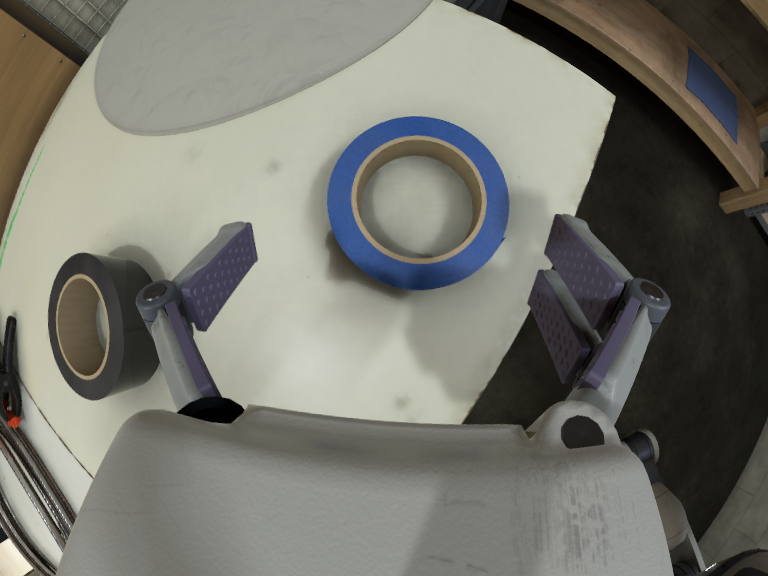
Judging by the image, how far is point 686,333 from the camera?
0.87 meters

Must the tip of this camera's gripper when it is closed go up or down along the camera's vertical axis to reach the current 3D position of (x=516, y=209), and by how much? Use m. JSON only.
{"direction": "up", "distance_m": 0.039}

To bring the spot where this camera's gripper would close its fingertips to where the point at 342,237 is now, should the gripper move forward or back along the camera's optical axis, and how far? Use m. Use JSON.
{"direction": "forward", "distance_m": 0.062}

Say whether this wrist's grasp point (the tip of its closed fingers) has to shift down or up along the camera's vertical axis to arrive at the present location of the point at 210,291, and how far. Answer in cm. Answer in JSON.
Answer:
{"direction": "down", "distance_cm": 1.7}

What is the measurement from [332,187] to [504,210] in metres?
0.11

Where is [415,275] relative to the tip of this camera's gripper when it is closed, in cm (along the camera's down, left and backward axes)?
(0.9, -1.3, -6.0)

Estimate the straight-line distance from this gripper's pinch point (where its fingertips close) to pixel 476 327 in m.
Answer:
0.11

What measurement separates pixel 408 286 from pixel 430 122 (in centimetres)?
10.7

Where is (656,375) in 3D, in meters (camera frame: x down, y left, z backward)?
(0.316, -0.984, -0.870)

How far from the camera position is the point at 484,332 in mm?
211

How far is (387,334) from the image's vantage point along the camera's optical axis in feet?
0.70

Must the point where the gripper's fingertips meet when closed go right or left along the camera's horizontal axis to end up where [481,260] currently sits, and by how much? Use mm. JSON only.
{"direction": "right", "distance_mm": 52}

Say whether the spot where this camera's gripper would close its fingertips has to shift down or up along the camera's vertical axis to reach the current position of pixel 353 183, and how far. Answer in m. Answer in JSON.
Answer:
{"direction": "up", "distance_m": 0.048}

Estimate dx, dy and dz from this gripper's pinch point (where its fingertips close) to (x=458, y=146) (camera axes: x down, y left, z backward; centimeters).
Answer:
(-7.3, -4.1, -6.1)

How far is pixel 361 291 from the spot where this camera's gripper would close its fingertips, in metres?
0.09

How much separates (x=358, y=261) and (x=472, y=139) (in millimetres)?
107

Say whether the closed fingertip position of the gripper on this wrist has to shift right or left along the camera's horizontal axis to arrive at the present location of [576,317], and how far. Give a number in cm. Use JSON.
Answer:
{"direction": "right", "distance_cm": 6.3}

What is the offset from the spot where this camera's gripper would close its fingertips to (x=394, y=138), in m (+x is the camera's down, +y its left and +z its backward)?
(-0.078, -0.001, -0.062)

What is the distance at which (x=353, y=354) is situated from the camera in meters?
0.21

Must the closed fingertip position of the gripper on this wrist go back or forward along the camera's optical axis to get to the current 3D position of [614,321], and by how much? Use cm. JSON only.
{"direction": "back", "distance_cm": 4.9}
